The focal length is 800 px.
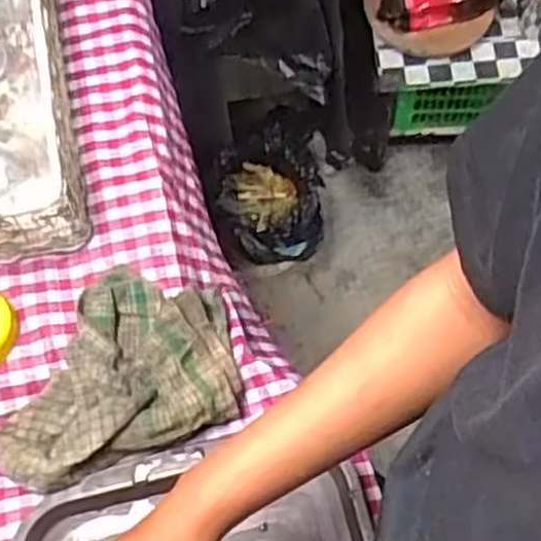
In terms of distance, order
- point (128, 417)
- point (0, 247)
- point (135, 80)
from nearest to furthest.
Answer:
point (128, 417) < point (0, 247) < point (135, 80)

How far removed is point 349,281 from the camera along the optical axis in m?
1.625

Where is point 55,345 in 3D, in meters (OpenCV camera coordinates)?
(-0.198, 0.069, 0.753)

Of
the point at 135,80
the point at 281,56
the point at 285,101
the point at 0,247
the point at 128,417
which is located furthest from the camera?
the point at 285,101

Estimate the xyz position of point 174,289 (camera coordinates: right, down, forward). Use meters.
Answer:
(-0.090, 0.018, 0.764)

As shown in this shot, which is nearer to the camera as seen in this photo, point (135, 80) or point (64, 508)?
point (64, 508)

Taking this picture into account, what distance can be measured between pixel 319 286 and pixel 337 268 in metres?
0.055

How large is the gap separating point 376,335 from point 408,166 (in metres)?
1.340

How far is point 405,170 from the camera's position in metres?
1.776

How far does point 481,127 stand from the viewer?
426mm

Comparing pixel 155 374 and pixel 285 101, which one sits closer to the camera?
pixel 155 374

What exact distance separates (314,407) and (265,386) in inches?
10.23

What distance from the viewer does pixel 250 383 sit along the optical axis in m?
0.754

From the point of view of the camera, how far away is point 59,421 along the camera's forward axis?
0.730 m

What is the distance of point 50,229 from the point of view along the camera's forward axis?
766 millimetres

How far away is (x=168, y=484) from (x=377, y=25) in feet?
3.053

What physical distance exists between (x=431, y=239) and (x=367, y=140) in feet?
0.930

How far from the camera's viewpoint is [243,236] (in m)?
1.479

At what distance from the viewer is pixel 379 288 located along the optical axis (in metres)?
1.622

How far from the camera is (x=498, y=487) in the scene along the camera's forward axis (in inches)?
13.59

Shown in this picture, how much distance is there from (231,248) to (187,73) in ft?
1.111

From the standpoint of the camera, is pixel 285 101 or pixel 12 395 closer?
pixel 12 395

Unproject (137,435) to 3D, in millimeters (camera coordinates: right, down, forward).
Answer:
(-118, 146, 712)
